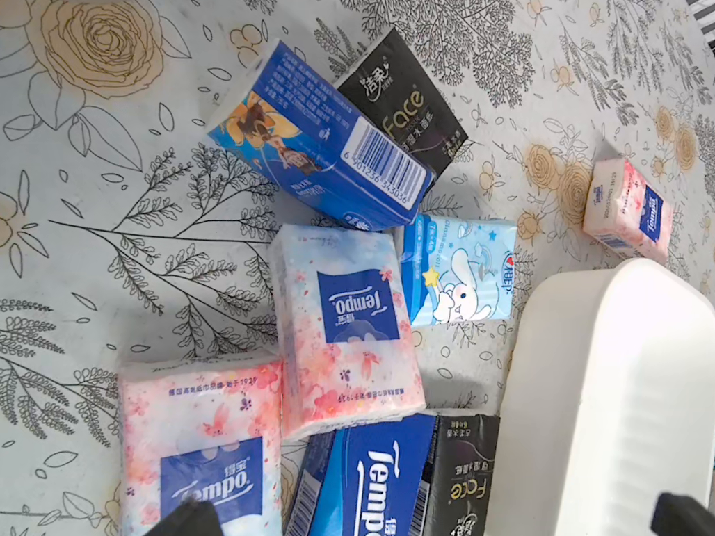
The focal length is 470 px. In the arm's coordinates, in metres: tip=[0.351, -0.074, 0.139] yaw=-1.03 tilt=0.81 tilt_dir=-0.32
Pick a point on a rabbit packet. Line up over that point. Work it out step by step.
Rabbit packet: pixel (458, 265)
Where the gripper would land: (260, 403)
Gap right in the picture ≈ 0.097 m
Gap up in the picture ≈ 0.048 m
Picture right, in the arm's axes = (cos(yaw), sin(yaw)) = (cos(-1.03), sin(-1.03)) = (0.515, -0.857)
Picture up, in the arm's axes = (-sin(yaw), cos(yaw)) = (0.857, 0.515)
Move = gap right × picture right + gap up × picture up = 0.097 × (0.515, -0.857) + 0.048 × (0.857, 0.515) = (0.091, -0.058) m
Target = tip + move = (0.351, -0.074) + (0.091, -0.058) = (0.442, -0.132) m
Distance to move = √(0.091² + (-0.058)²) = 0.108 m
Lined up before the move (within 0.02 m)? 0.108 ≥ 0.02, so no
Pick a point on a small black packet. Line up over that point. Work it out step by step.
Small black packet: pixel (389, 88)
Where the gripper would land: (260, 403)
Gap right in the picture ≈ 0.058 m
Gap up in the picture ≈ 0.122 m
Picture right, in the arm's axes = (cos(yaw), sin(yaw)) = (cos(-1.03), sin(-1.03)) = (0.515, -0.857)
Picture up, in the arm's axes = (-sin(yaw), cos(yaw)) = (0.857, 0.515)
Move = gap right × picture right + gap up × picture up = 0.058 × (0.515, -0.857) + 0.122 × (0.857, 0.515) = (0.134, 0.013) m
Target = tip + move = (0.351, -0.074) + (0.134, 0.013) = (0.485, -0.061) m
Distance to move = √(0.134² + 0.013²) = 0.135 m
Lined up before the move (within 0.02 m)? 0.135 ≥ 0.02, so no
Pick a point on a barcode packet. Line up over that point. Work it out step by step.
Barcode packet: pixel (301, 135)
Where the gripper would land: (260, 403)
Gap right in the picture ≈ 0.006 m
Gap up in the picture ≈ 0.090 m
Picture right, in the arm's axes = (cos(yaw), sin(yaw)) = (cos(-1.03), sin(-1.03)) = (0.515, -0.857)
Picture up, in the arm's axes = (-sin(yaw), cos(yaw)) = (0.857, 0.515)
Move = gap right × picture right + gap up × picture up = 0.006 × (0.515, -0.857) + 0.090 × (0.857, 0.515) = (0.080, 0.041) m
Target = tip + move = (0.351, -0.074) + (0.080, 0.041) = (0.431, -0.033) m
Distance to move = √(0.080² + 0.041²) = 0.090 m
Lined up before the move (within 0.02 m)? 0.090 ≥ 0.02, so no
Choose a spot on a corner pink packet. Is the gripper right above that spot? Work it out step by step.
Corner pink packet: pixel (630, 219)
Where the gripper would land: (260, 403)
Gap right in the picture ≈ 0.249 m
Gap up in the picture ≈ 0.077 m
Picture right, in the arm's axes = (cos(yaw), sin(yaw)) = (cos(-1.03), sin(-1.03)) = (0.515, -0.857)
Picture up, in the arm's axes = (-sin(yaw), cos(yaw)) = (0.857, 0.515)
Move = gap right × picture right + gap up × picture up = 0.249 × (0.515, -0.857) + 0.077 × (0.857, 0.515) = (0.194, -0.174) m
Target = tip + move = (0.351, -0.074) + (0.194, -0.174) = (0.545, -0.248) m
Distance to move = √(0.194² + (-0.174)²) = 0.261 m
Lined up (within 0.02 m)? 0.261 ≥ 0.02, so no
